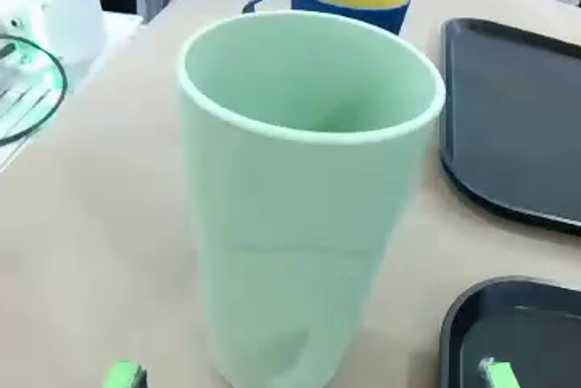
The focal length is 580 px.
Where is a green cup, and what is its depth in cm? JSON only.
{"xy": [311, 108], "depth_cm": 23.9}
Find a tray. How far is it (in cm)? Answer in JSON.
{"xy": [560, 137], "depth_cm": 47.5}
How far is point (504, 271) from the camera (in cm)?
35.0
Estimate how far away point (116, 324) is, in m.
0.289
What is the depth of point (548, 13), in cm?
73.3
